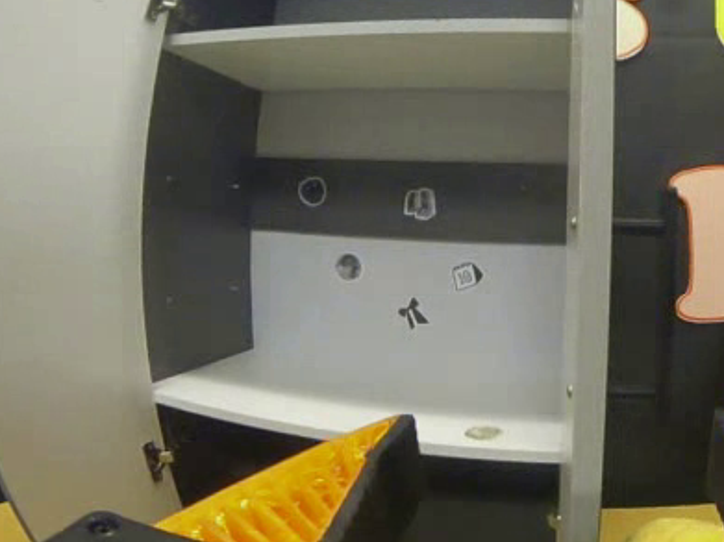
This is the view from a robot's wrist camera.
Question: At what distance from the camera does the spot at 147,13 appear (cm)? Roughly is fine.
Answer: About 46 cm

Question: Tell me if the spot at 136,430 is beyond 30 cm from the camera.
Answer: Yes

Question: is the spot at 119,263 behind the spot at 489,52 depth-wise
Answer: Yes

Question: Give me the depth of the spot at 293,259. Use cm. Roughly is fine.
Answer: About 61 cm

